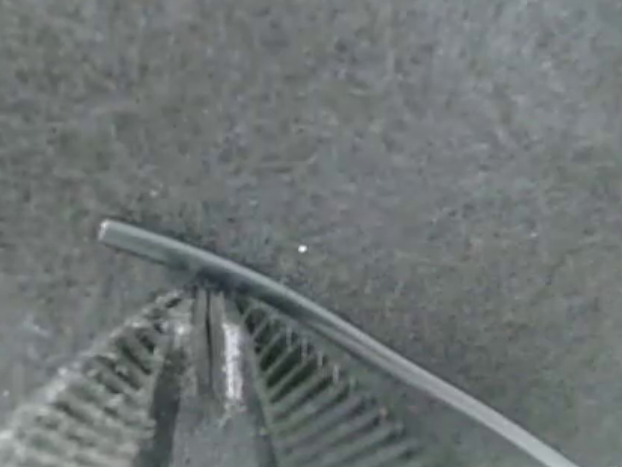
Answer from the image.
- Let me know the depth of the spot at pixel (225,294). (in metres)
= 0.115
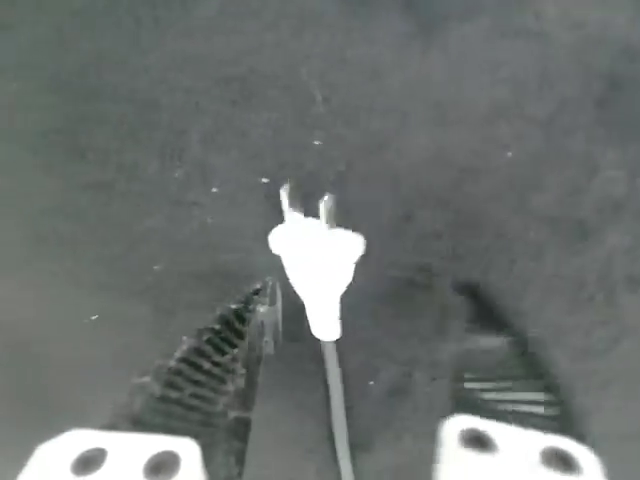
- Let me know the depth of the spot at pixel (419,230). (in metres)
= 0.133
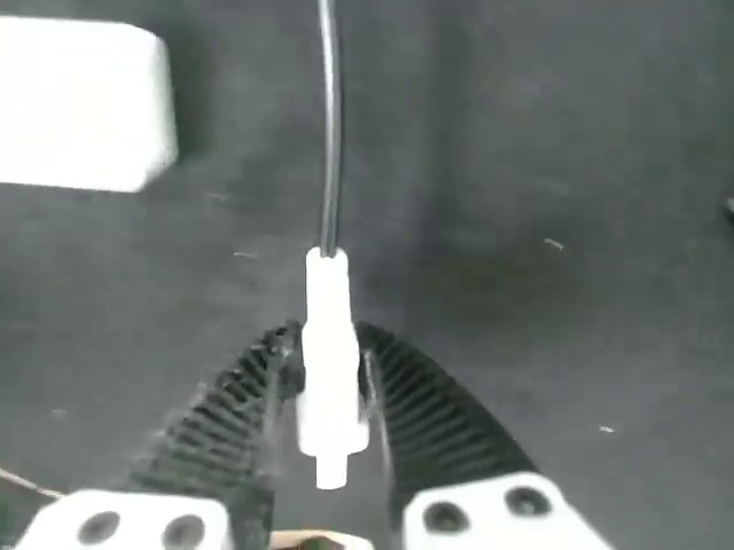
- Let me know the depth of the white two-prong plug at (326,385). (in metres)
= 0.120
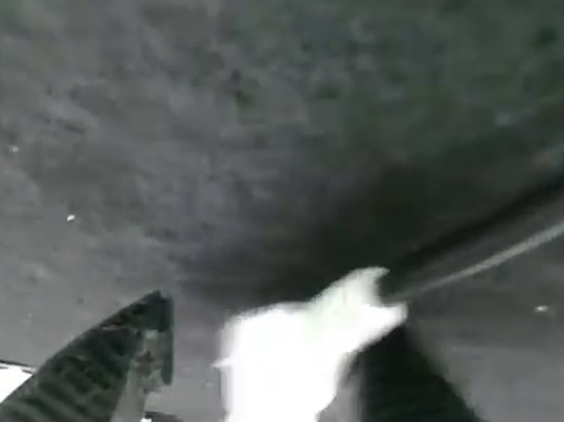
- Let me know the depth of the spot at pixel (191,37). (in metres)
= 0.070
